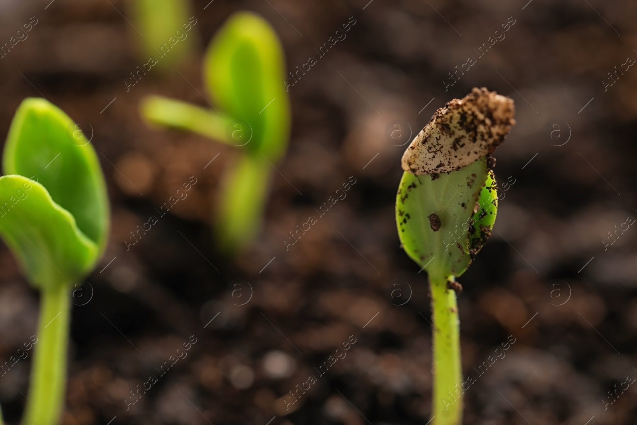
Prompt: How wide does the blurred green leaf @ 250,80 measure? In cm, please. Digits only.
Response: 1.1

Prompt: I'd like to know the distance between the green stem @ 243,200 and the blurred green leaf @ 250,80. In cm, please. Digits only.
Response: 1.8

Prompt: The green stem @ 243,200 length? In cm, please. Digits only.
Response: 1.4

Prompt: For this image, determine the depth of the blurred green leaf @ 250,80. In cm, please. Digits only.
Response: 12.5

